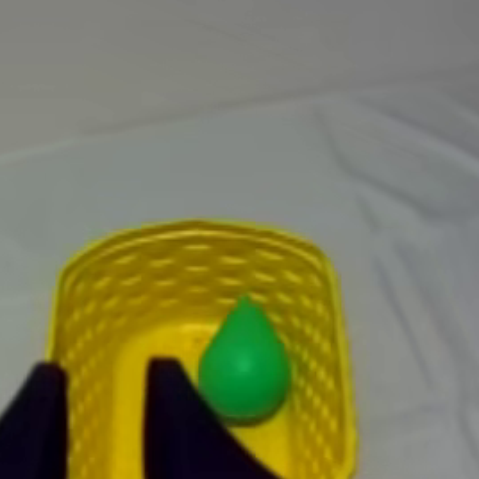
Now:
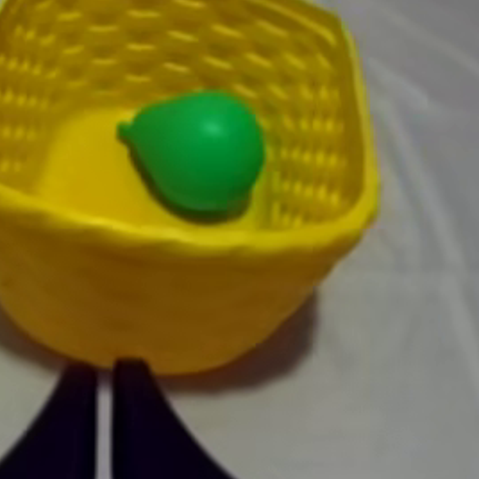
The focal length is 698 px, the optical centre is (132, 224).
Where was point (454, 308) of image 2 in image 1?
[449, 443]
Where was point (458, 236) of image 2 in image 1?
[451, 370]
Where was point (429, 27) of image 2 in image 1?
[416, 116]
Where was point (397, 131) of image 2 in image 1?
[395, 268]
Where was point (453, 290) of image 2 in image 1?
[447, 427]
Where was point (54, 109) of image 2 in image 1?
[109, 348]
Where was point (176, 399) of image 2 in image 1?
out of view
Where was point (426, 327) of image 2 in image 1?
[425, 469]
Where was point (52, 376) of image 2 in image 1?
out of view
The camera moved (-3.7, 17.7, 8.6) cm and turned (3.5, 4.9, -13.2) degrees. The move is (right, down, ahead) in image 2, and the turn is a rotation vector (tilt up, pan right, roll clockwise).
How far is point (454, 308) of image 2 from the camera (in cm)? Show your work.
Same point in image 1: (449, 443)
Lens distortion: too large to triangulate
Depth ≈ 35.4 cm
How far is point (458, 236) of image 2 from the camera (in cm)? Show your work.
Same point in image 1: (451, 370)
Lens distortion: too large to triangulate
Depth ≈ 39.4 cm
